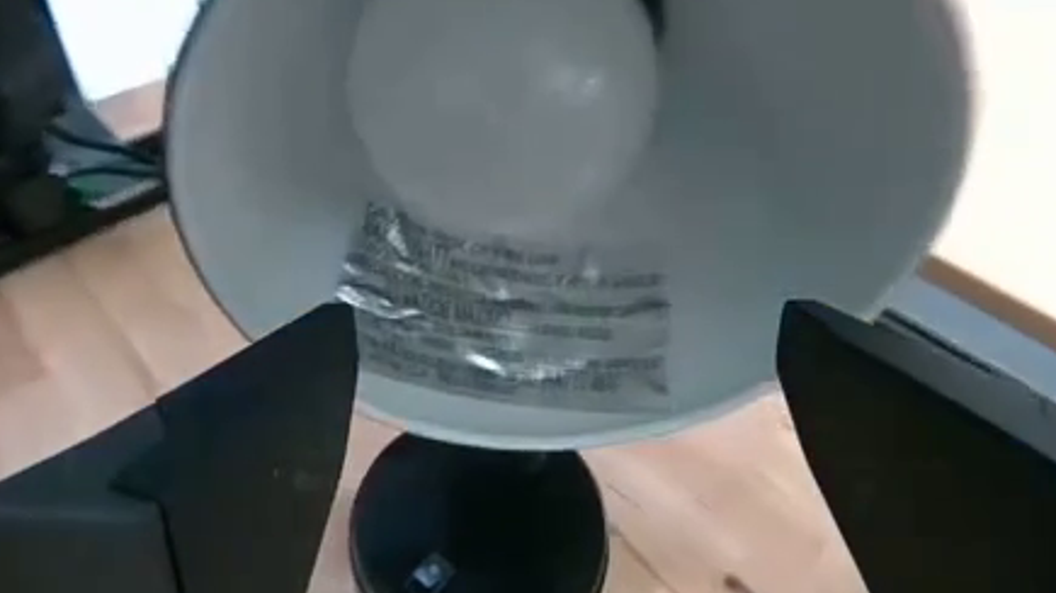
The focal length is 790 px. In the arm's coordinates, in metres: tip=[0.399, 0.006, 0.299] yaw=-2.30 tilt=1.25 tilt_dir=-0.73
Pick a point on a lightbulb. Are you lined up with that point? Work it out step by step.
Lightbulb: at (503, 54)
Going straight down, the gripper lands: below the picture
Gap right in the picture ≈ -0.010 m
Gap up in the picture ≈ 0.083 m
Picture right, in the arm's axes = (cos(yaw), sin(yaw)) = (cos(-2.30), sin(-2.30)) = (-0.666, -0.746)
Picture up, in the arm's axes = (-sin(yaw), cos(yaw)) = (0.746, -0.666)
Move = gap right × picture right + gap up × picture up = -0.010 × (-0.666, -0.746) + 0.083 × (0.746, -0.666) = (0.069, -0.048) m
Target = tip + move = (0.399, 0.006) + (0.069, -0.048) = (0.468, -0.042) m
Length of the move = √(0.069² + (-0.048)²) = 0.084 m
Lined up (within 0.02 m)? 0.084 ≥ 0.02, so no
